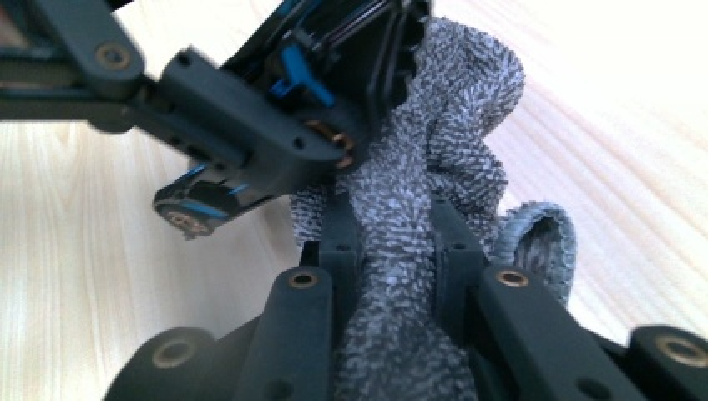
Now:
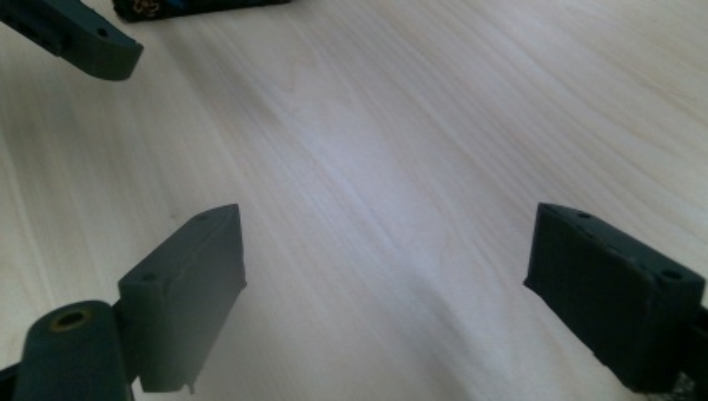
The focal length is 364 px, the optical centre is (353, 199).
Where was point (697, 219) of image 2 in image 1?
out of view
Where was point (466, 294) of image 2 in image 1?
out of view
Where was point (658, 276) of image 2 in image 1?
on the gripper
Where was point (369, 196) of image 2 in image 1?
hidden
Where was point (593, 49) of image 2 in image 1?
out of view
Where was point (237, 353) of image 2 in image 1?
out of view
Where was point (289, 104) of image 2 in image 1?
hidden
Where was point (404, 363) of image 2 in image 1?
out of view
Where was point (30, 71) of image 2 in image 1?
[118, 192]
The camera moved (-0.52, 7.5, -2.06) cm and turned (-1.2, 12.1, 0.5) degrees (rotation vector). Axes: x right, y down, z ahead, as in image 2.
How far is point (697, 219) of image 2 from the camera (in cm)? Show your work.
In image 1: out of view, so can't triangulate
Depth ~ 16.7 cm
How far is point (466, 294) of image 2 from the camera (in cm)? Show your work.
In image 1: out of view, so can't triangulate
Depth ~ 15.7 cm
